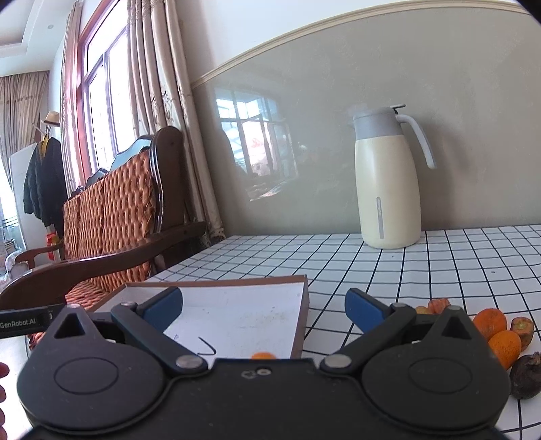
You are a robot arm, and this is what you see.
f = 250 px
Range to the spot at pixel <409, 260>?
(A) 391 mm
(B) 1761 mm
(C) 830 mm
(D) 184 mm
A
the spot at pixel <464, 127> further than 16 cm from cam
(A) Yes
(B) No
A
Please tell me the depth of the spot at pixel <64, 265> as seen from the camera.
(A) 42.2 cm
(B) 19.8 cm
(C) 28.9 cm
A
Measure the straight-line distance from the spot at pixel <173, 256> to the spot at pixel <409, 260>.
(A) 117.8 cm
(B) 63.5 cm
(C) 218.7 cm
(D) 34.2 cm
B
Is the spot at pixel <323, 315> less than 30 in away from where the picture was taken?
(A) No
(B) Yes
B
